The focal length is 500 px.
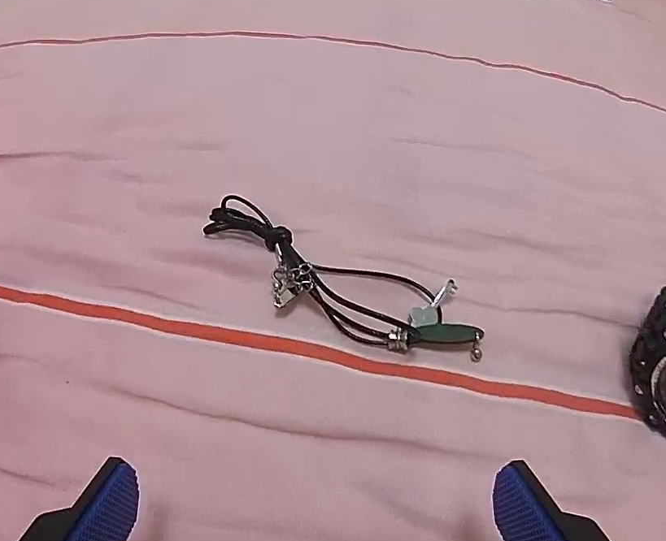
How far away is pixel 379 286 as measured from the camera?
0.188 metres

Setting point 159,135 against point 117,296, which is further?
point 159,135

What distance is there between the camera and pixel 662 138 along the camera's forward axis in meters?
0.283

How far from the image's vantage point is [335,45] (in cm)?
31.3

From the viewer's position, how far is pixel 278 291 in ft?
0.595

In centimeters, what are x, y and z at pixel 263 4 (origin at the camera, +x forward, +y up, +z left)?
(35.8, 21.6, 5.4)

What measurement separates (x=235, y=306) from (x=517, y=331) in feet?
0.349

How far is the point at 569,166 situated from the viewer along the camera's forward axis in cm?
24.7

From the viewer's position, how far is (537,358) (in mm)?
174

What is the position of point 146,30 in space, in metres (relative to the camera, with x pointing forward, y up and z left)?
(0.328, 0.186, 0.137)

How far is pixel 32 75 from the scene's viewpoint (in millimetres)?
290

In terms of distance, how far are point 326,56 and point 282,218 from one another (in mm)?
152

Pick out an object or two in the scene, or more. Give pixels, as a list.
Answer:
- cord necklace (341, 291)

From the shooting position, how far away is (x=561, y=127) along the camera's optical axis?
272mm

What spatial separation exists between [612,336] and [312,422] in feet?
0.420

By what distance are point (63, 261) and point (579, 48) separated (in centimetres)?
40.4

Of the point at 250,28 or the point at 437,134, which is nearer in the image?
the point at 437,134

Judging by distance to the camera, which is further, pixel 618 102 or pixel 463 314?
pixel 618 102
